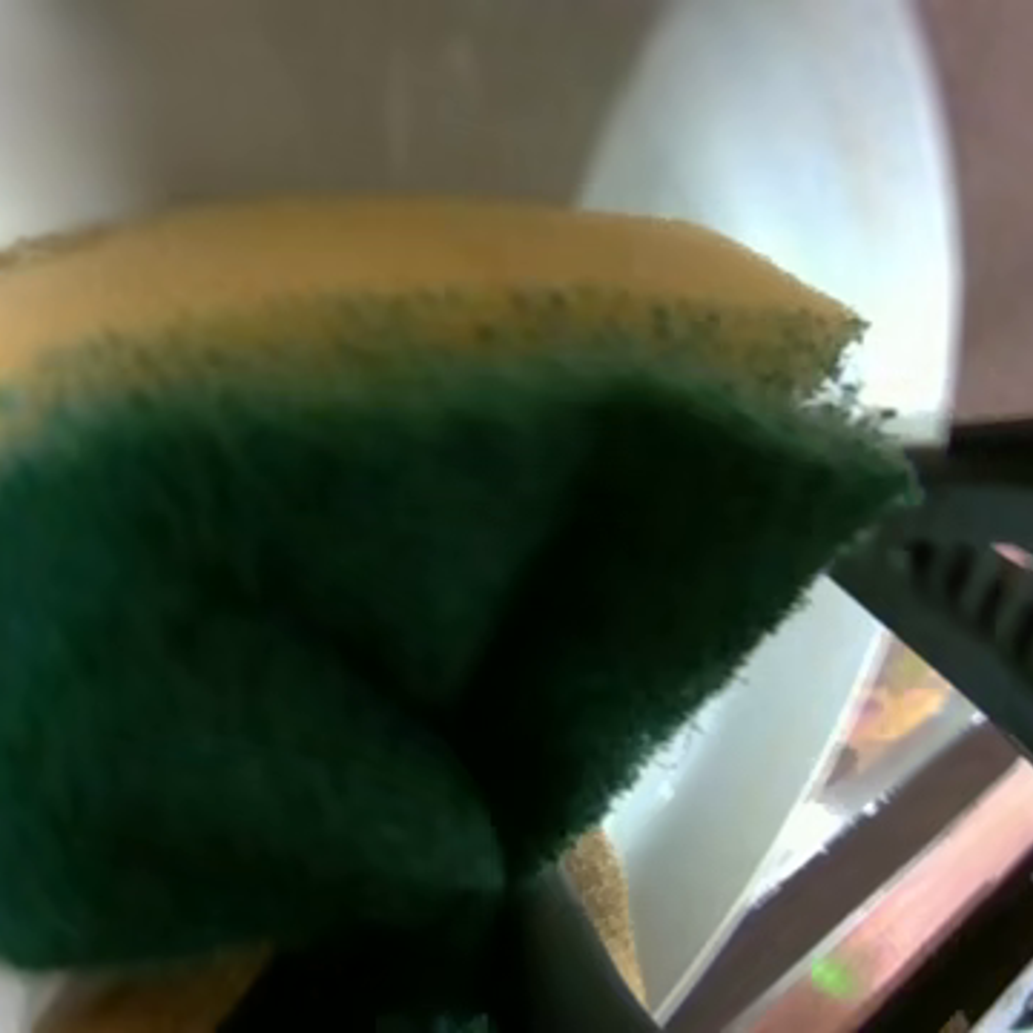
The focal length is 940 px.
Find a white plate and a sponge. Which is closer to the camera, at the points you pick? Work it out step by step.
White plate: at (790, 173), depth ≈ 11.2 cm
Sponge: at (274, 575), depth ≈ 7.1 cm
Comparison: 7.1 < 11.2
Closer to the camera: sponge
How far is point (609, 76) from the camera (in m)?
0.09
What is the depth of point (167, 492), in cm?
6.6
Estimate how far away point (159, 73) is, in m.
0.07
